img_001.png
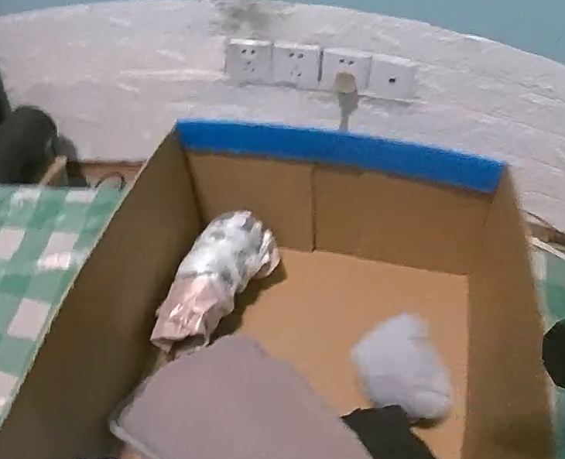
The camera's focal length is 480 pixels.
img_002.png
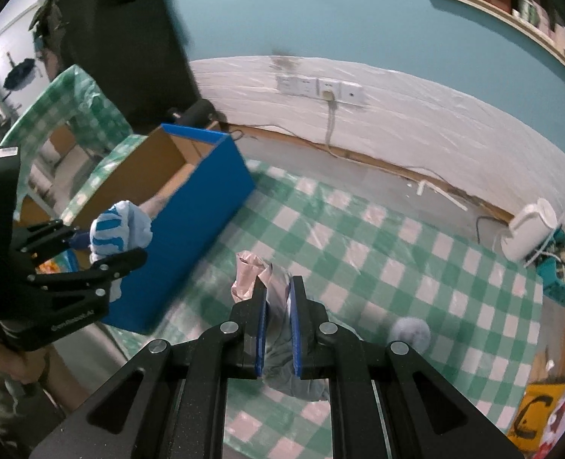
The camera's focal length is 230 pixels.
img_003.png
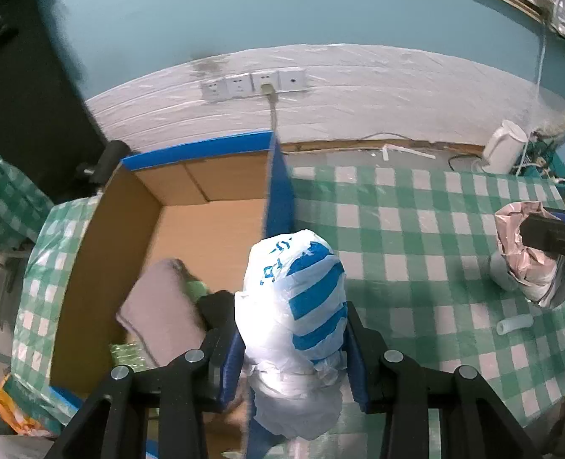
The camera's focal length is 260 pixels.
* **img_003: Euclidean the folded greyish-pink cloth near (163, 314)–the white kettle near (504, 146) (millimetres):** 1065
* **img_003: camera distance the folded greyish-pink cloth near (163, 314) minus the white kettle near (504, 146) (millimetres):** -400
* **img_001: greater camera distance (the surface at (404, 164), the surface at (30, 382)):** surface at (404, 164)
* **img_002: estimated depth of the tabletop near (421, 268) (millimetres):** 290
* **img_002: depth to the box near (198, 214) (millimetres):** 296
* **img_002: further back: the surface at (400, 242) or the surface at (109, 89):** surface at (109, 89)
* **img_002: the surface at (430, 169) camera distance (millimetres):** 744
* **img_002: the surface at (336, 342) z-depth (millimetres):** 67
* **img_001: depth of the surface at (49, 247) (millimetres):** 384
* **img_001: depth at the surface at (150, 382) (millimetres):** 273
